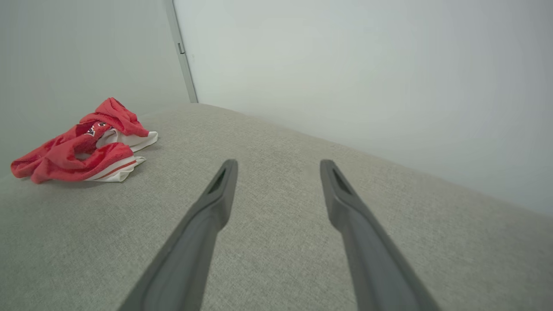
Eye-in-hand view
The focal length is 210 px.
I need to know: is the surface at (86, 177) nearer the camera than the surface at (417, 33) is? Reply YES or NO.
YES.
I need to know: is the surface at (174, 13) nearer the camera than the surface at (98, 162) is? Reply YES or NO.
NO.
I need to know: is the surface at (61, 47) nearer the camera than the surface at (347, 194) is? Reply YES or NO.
NO.
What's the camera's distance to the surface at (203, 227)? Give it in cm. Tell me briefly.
Around 7.1 centimetres.
